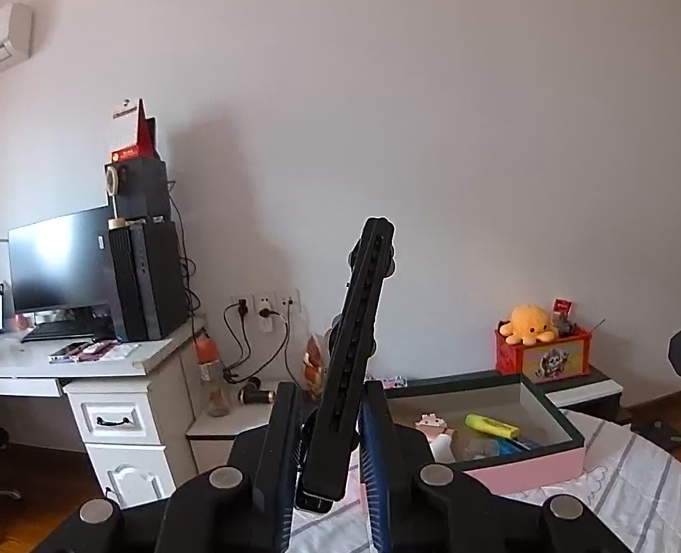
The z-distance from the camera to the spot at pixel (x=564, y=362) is 137 centimetres.
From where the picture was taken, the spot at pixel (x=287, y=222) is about 153 centimetres away.
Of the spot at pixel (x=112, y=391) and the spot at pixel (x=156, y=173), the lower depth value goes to the spot at pixel (x=112, y=391).
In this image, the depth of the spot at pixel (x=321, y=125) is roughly 149 centimetres.
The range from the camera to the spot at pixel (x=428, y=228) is 153 centimetres.
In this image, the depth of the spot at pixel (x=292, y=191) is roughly 152 centimetres.
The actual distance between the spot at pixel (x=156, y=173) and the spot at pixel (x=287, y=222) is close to 50 centimetres.
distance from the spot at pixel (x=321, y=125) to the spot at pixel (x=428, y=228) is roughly 54 centimetres
